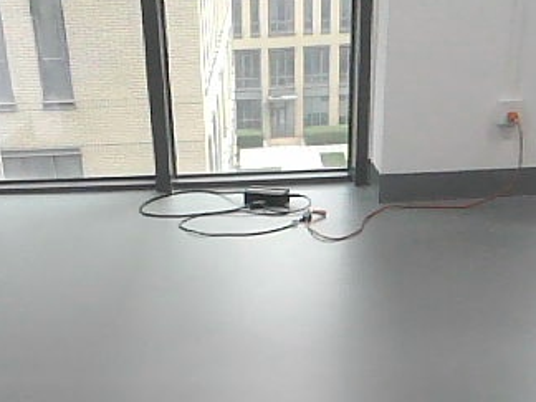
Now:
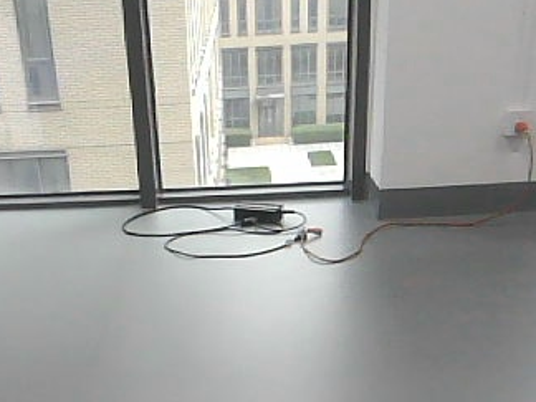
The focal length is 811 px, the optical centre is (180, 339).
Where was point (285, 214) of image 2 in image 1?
[291, 197]
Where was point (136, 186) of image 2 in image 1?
[152, 172]
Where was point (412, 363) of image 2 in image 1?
[402, 324]
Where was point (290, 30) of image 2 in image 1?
[303, 32]
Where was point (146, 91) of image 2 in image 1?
[163, 83]
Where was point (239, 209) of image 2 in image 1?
[248, 193]
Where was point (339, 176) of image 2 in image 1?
[344, 164]
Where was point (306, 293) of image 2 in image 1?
[309, 266]
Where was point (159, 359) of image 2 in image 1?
[173, 321]
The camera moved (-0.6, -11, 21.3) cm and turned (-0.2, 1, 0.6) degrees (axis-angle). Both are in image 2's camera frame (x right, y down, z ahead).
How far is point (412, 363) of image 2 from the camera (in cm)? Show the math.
Same point in image 1: (402, 324)
Lens distortion: small
With the camera's turn undone = (402, 324) rotated by (0.2, -1, -0.6) degrees = (387, 319)
Shift in y = 319 − 363 = -44 px
Pixels from centre = 319 − 339 = -20 px
Depth = (focal length × move down − pixels from centre × move ahead) / shift = (811 × (-11) − (-20) × 21.3) / (-44) = (-8921 − (-426)) / (-44) = -8495 / (-44) = 193.1 cm
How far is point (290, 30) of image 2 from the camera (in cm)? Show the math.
Same point in image 1: (303, 32)
Lens distortion: small
With the camera's turn undone = (303, 32) rotated by (0.2, -1, -0.6) degrees = (285, 28)
Shift in x = 285 − 290 = -5 px, too small to triangulate
Depth by eye ≈ 292.6 cm
